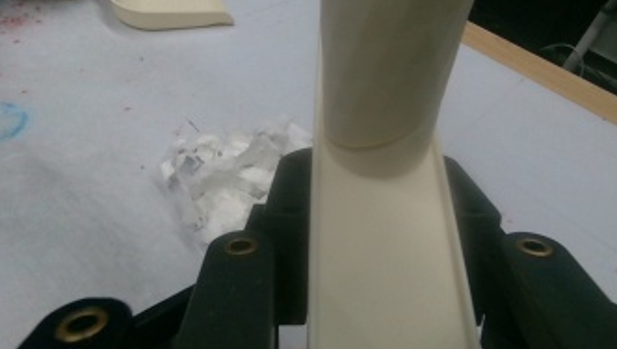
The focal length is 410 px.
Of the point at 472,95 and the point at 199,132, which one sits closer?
the point at 199,132

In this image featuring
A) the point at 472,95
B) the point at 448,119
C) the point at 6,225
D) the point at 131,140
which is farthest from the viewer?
the point at 472,95

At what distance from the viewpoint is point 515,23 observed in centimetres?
163.3

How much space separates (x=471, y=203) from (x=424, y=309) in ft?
0.095

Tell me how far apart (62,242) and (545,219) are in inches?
11.55

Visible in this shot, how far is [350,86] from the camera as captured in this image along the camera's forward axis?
0.077 meters

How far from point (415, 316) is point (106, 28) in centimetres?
38.1

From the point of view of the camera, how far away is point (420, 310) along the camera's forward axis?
0.224 feet

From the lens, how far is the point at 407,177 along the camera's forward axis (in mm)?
86

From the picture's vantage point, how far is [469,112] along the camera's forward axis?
1.104 ft

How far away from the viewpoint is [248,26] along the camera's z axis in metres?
0.388

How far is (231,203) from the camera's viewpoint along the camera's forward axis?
0.802 feet

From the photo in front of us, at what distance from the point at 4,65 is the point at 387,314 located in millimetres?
356

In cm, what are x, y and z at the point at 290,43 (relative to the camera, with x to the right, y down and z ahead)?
(-1.6, -12.2, 37.6)

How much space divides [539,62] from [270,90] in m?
0.327

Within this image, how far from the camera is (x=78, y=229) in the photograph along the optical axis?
0.741ft

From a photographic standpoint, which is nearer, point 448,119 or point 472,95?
point 448,119

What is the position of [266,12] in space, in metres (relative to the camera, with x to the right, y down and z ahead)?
(-0.042, -0.166, 0.412)

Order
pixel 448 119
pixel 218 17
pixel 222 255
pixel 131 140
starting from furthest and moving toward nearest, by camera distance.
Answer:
pixel 218 17 → pixel 448 119 → pixel 131 140 → pixel 222 255

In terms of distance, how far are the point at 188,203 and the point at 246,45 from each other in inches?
7.16

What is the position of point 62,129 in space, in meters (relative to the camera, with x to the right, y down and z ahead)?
(-0.162, -0.030, 0.274)

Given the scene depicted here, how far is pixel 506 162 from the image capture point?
0.980 ft
